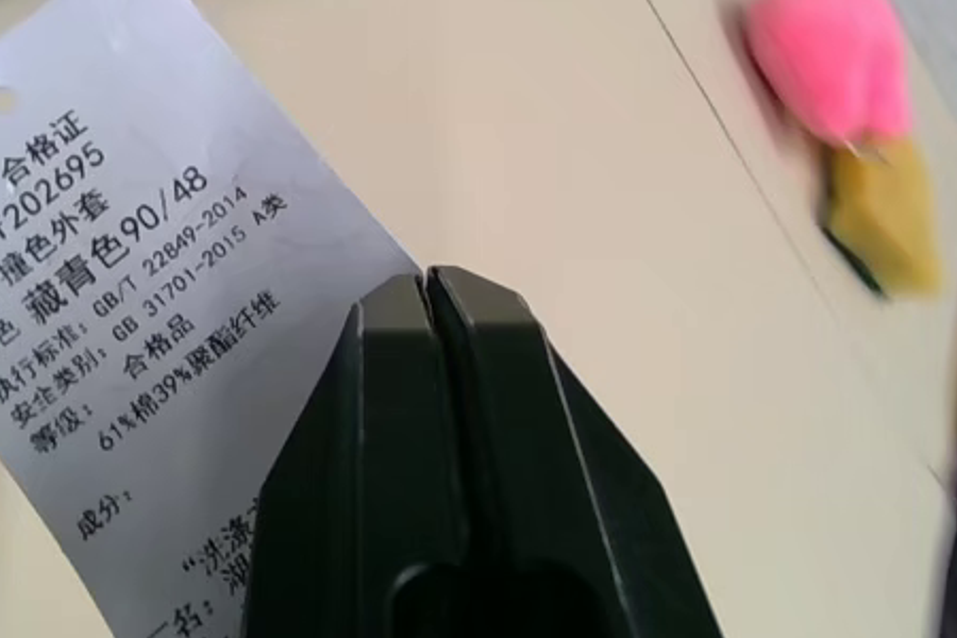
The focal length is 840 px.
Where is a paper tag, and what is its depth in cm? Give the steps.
Location: (128, 262)
Opposite edges: (2, 457), (363, 209)
Size in pixels = sqrt((363 - 2)^2 + (457 - 209)^2) = 438 px
Real size: about 5.1 cm
Depth = focal length * real size / size in pixels = 840 * 5.1 / 438 = 9.8 cm
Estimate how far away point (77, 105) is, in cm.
10.3
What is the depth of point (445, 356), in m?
0.077
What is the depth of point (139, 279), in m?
0.099
